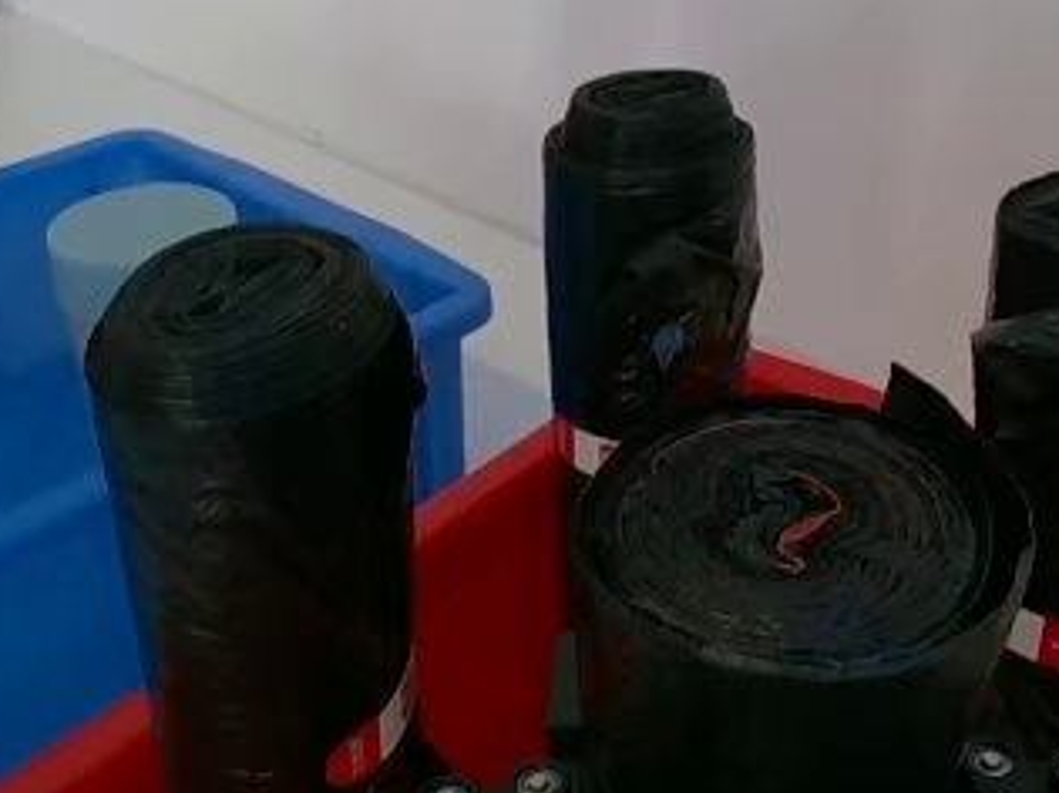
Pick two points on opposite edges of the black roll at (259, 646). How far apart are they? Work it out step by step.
Actual size ≈ 3.6 cm
Opposite edges: (150, 666), (408, 619)
Size in the image = √((408 - 150)² + (666 - 619)²) = 262 px
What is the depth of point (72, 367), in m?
0.437
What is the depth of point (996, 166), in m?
0.392
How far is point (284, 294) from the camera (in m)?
0.173
